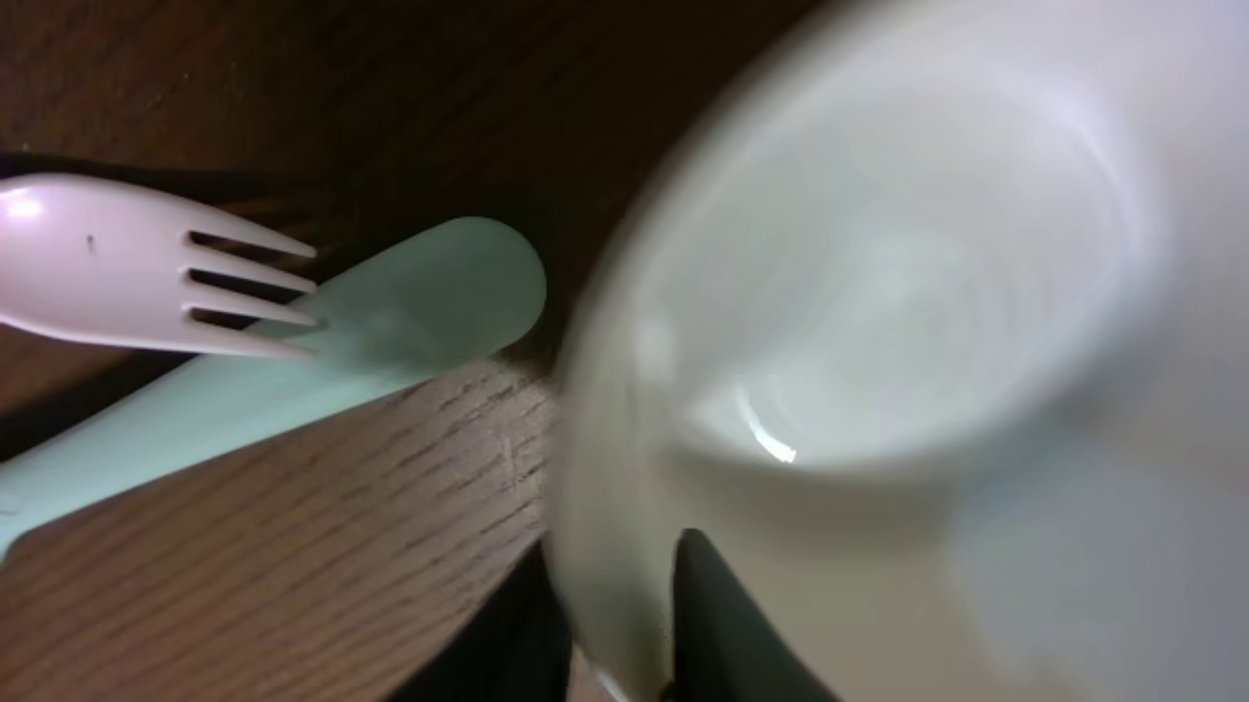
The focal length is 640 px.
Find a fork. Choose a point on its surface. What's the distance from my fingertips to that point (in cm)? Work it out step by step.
Where the fingertips would meet: at (617, 581), depth ≈ 9.5 cm
Fork: at (102, 254), depth ≈ 9.6 cm
Ahead = object depth − fingertip depth = 9.6 − 9.5 = 0.1 cm
Right of the fingertips ≈ -7.9 cm
Down from the fingertips ≈ -4.9 cm
Total distance = √(ahead² + right² + down²) = √(0.1² + (-7.9)² + (-4.9)²) = 9.3 cm
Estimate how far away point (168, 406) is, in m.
0.104
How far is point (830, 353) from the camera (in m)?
0.111
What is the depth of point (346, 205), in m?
0.099
